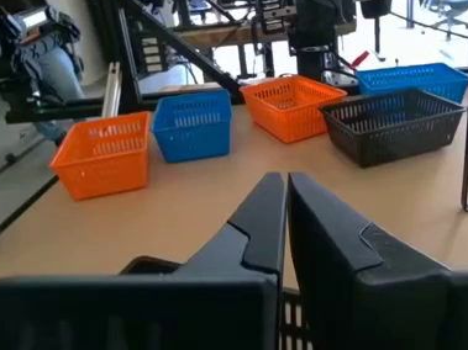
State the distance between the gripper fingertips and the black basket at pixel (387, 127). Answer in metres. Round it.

0.39

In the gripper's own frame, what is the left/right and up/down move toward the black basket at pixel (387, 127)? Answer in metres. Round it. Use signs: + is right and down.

(0.14, 0.11)

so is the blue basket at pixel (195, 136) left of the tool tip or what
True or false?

true

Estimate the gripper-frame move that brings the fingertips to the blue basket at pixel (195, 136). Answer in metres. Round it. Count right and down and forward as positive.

(-0.09, 0.14, 0.41)

